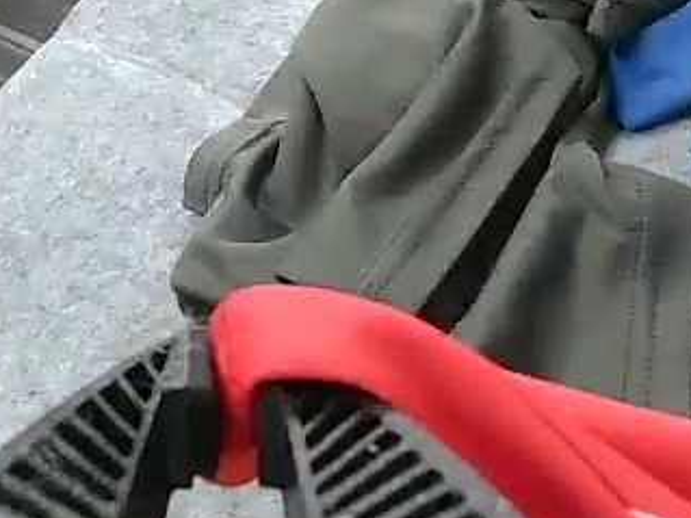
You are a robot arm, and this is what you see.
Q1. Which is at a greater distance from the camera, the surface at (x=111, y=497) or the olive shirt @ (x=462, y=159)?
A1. olive shirt @ (x=462, y=159)

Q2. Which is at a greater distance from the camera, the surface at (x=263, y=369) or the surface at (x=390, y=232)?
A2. surface at (x=390, y=232)

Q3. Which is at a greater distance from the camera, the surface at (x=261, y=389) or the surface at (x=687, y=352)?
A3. surface at (x=687, y=352)

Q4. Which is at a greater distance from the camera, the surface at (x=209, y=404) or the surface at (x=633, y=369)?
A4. surface at (x=633, y=369)

